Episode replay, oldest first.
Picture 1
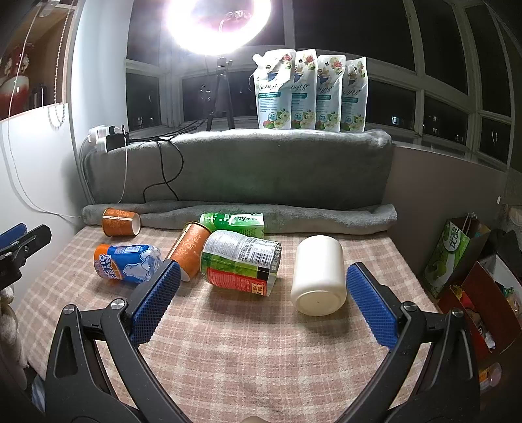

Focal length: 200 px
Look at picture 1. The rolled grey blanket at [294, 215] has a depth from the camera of 390 mm.
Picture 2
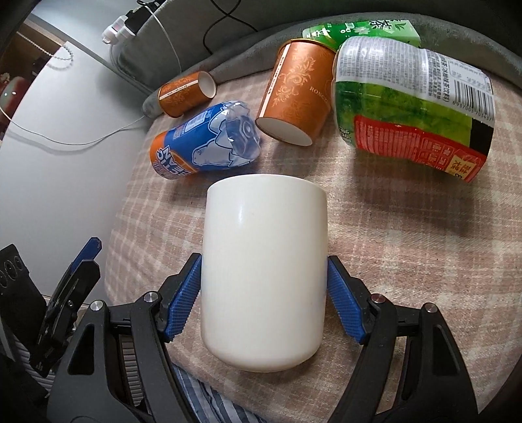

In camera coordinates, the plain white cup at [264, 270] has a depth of 79 mm.
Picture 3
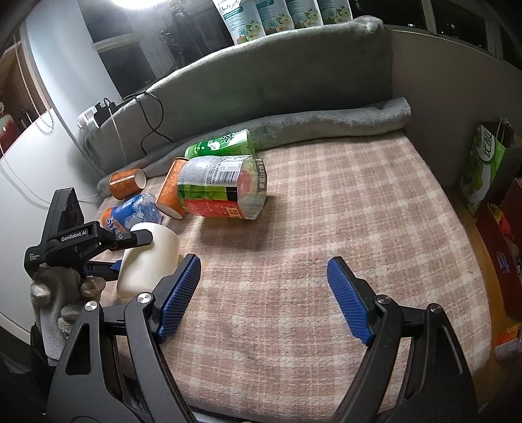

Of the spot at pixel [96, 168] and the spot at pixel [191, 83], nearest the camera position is the spot at pixel [191, 83].
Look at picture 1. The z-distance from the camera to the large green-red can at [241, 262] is 240 mm.
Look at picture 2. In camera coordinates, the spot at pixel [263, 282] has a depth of 78 mm.
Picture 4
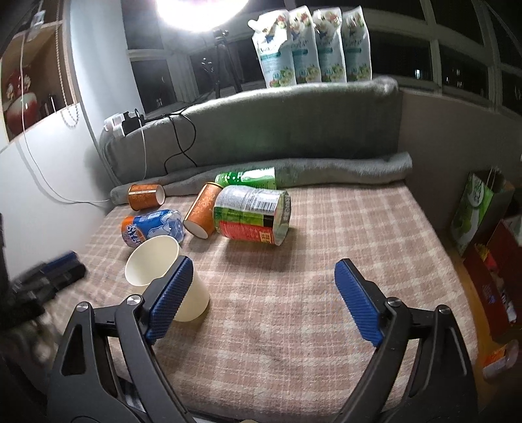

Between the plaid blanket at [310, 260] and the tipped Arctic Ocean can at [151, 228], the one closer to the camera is the plaid blanket.
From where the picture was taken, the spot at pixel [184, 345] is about 187 mm away.
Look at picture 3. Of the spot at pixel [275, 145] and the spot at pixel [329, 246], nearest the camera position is the spot at pixel [329, 246].
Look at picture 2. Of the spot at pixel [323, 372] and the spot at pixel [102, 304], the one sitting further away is the spot at pixel [323, 372].
